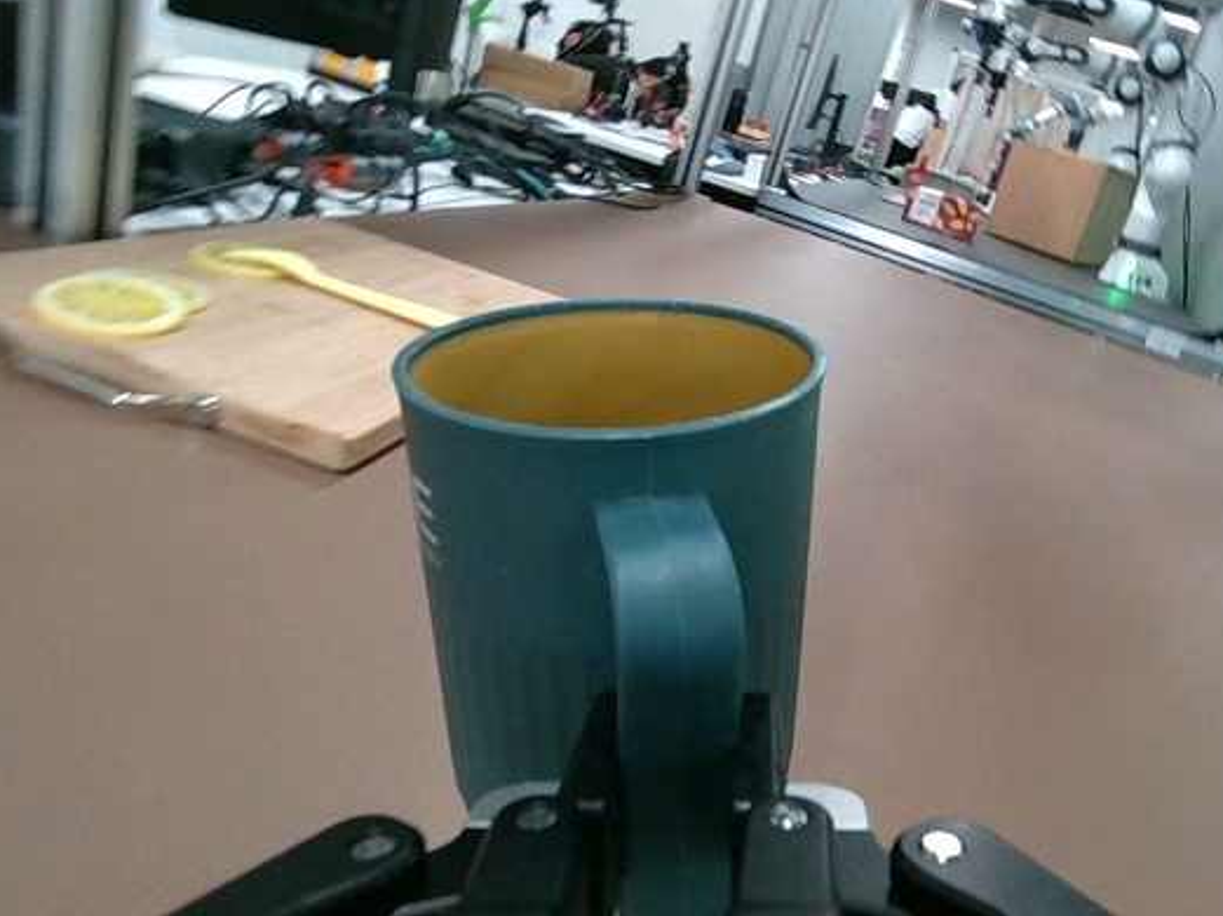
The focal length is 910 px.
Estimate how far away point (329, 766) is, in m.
0.251
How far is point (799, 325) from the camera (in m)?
0.952
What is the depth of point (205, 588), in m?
0.303
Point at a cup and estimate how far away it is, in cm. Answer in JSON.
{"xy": [616, 452], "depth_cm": 13.7}
